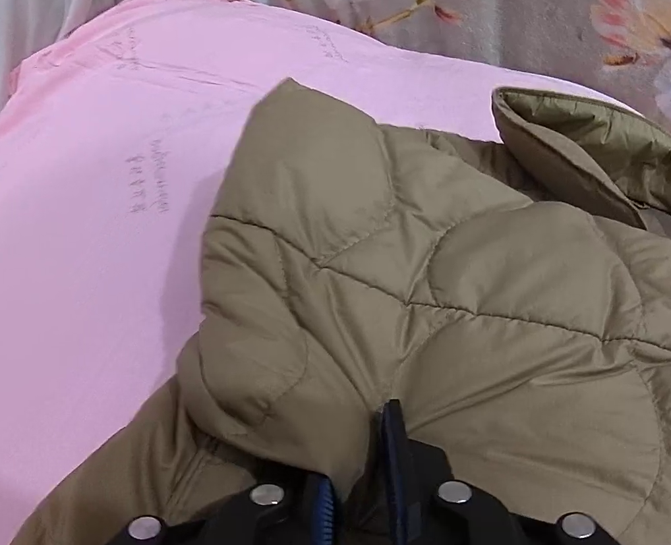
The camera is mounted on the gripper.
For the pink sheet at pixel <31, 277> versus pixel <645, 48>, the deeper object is pixel <645, 48>.
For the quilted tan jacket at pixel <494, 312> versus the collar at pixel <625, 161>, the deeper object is the collar.
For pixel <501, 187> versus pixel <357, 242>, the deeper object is pixel <501, 187>.
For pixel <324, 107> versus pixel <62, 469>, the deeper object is pixel <324, 107>.
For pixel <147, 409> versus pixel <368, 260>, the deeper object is pixel <368, 260>.
